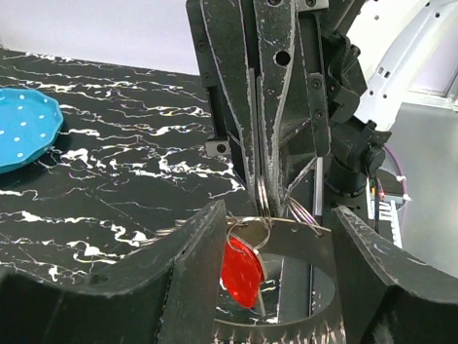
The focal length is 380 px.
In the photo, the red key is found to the left of the gripper.
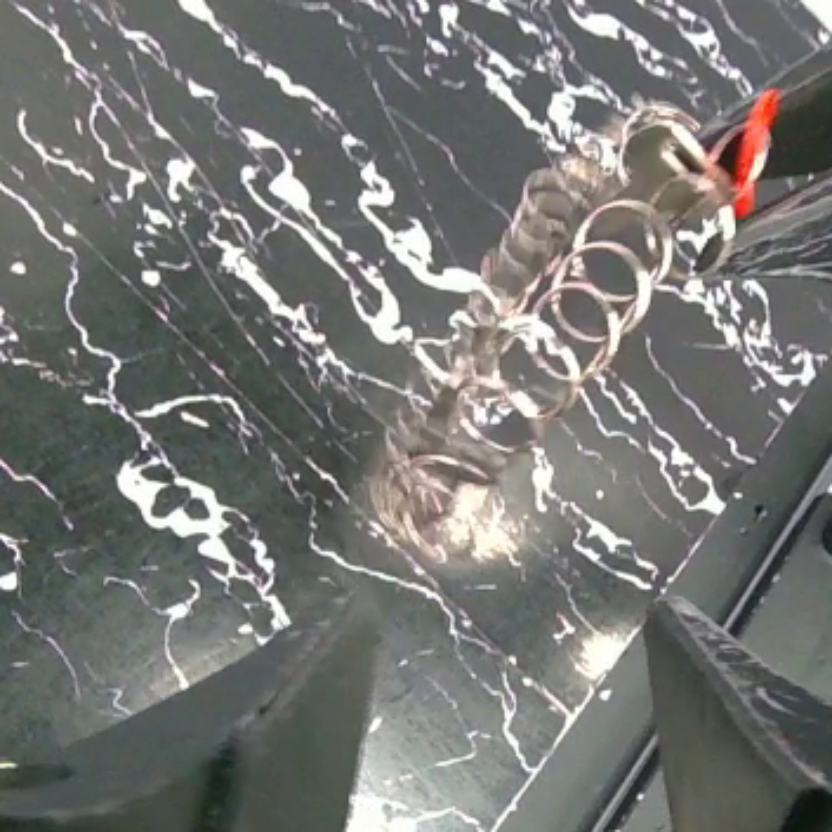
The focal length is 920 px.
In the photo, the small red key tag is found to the right of the gripper.
